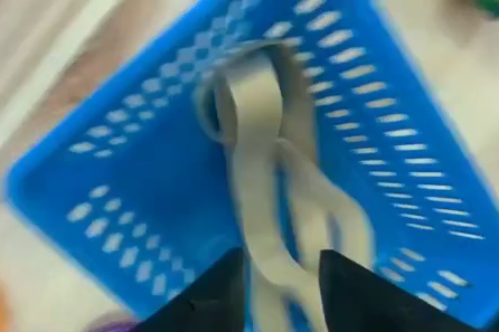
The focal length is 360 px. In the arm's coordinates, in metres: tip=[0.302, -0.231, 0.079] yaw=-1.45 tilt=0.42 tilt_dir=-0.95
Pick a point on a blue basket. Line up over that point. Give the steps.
Blue basket: at (118, 188)
Where the gripper would land: (219, 226)
Gap right in the image ≈ -0.043 m
Gap up in the image ≈ 0.020 m
Image right, in the arm's axes = (cos(yaw), sin(yaw)) = (cos(-1.45), sin(-1.45)) = (0.121, -0.993)
Image up, in the arm's axes = (-sin(yaw), cos(yaw)) = (0.993, 0.121)
Move = gap right * image right + gap up * image up = -0.043 * (0.121, -0.993) + 0.020 * (0.993, 0.121) = (0.015, 0.045) m
New position = tip + move = (0.302, -0.231) + (0.015, 0.045) = (0.317, -0.186) m
Distance to move = sqrt(0.015^2 + 0.045^2) = 0.047 m
Lined up before the move (within 0.02 m)? 0.047 >= 0.02, so no
